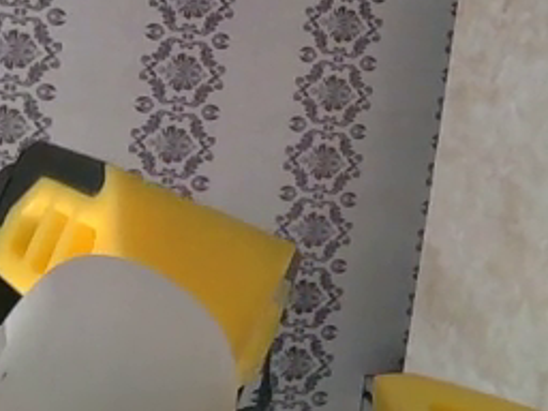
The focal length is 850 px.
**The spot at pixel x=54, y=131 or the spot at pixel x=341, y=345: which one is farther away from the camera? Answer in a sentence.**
Of the two, the spot at pixel x=54, y=131 and the spot at pixel x=341, y=345, the farther is the spot at pixel x=341, y=345.

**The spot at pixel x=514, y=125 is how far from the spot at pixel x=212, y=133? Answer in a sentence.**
The Euclidean distance from the spot at pixel x=212, y=133 to the spot at pixel x=514, y=125 measures 0.248m.

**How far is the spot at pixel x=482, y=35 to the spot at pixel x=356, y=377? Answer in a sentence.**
A straight line from the spot at pixel x=482, y=35 to the spot at pixel x=356, y=377 would be 0.329m long.

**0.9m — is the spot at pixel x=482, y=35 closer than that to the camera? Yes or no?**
yes

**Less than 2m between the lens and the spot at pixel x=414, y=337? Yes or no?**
yes

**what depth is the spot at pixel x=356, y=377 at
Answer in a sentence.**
In this image, the depth of the spot at pixel x=356, y=377 is roughly 0.781m.

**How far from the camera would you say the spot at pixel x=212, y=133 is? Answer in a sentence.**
The depth of the spot at pixel x=212, y=133 is 0.704m.

